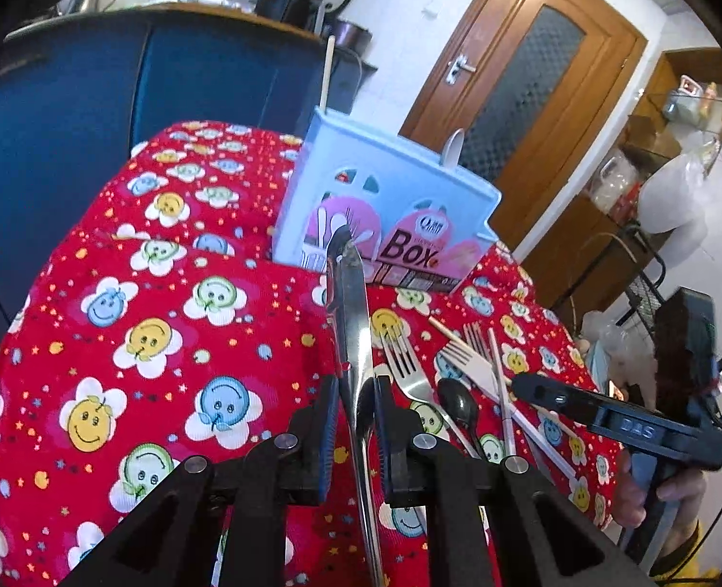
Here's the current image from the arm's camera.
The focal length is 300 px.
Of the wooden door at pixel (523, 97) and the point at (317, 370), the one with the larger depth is the wooden door at pixel (523, 97).
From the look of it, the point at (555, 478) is 16.8 centimetres from the camera.
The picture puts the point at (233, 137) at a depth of 35.9 centimetres.
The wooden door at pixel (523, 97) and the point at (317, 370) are 156.7 centimetres apart.
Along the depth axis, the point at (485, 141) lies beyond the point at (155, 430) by 114.8 centimetres.
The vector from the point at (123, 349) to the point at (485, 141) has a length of 157.2 centimetres.
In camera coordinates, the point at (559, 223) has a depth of 120.6 centimetres.
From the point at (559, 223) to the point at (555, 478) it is 141.6 centimetres.
